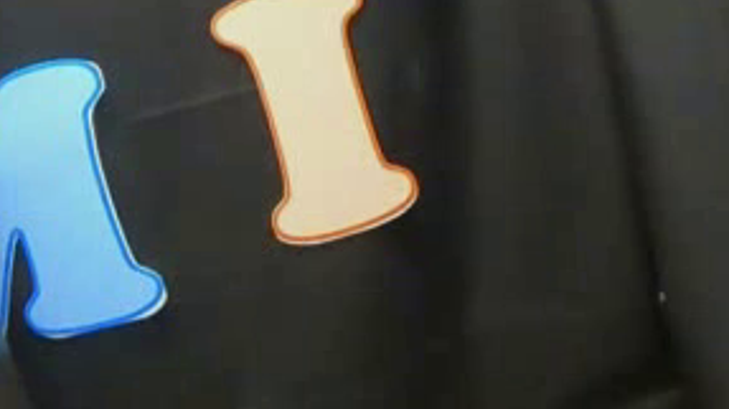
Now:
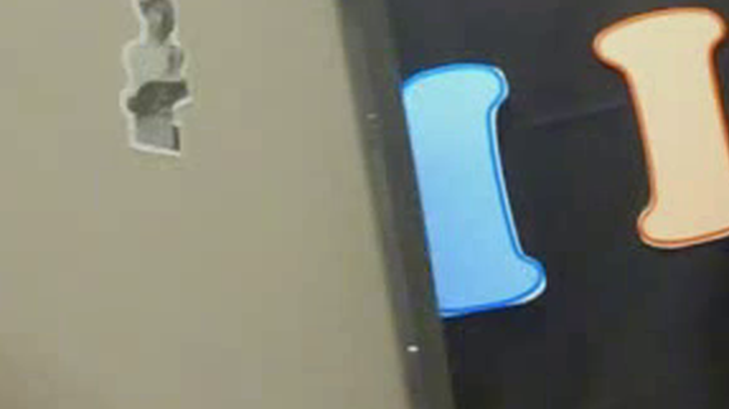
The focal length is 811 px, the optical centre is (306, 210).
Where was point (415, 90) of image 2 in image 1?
[1, 93]
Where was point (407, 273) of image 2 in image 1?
out of view
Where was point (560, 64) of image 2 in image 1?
[172, 51]
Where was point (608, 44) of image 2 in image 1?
[225, 25]
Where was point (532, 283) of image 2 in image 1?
[151, 295]
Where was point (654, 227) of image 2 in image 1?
[289, 223]
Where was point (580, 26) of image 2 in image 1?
[194, 8]
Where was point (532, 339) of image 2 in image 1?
[161, 356]
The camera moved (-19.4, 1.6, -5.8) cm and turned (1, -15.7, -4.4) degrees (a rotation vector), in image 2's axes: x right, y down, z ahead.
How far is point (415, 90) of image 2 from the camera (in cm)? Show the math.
Same point in image 1: (1, 93)
Lens distortion: too large to triangulate
Depth by eye ≈ 89.8 cm
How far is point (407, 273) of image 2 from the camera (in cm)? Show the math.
Same point in image 1: out of view, so can't triangulate
Depth by eye ≈ 41.6 cm
